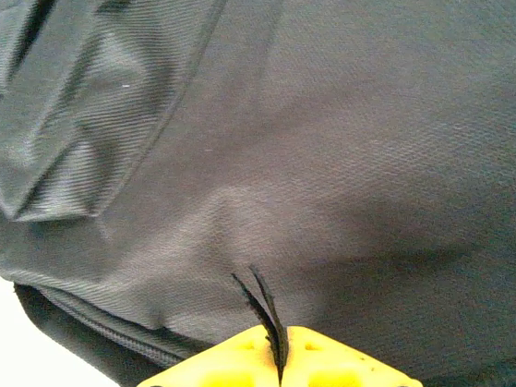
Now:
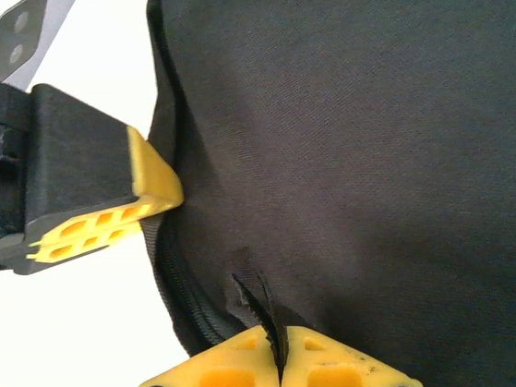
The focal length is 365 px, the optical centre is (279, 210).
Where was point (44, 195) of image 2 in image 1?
out of view
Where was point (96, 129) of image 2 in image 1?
out of view
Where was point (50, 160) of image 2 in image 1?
out of view
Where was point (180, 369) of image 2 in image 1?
on the gripper
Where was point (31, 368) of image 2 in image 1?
out of view
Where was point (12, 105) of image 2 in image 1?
out of view
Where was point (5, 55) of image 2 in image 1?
out of view
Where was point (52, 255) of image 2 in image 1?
out of view
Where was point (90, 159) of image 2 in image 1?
out of view
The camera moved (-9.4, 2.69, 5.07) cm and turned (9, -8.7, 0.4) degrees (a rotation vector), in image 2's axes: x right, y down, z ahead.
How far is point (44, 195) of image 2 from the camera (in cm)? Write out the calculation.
Match in image 1: out of view, so can't triangulate
Depth by eye ≈ 11.6 cm
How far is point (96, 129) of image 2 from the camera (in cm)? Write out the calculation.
Match in image 1: out of view, so can't triangulate
Depth by eye ≈ 14.1 cm
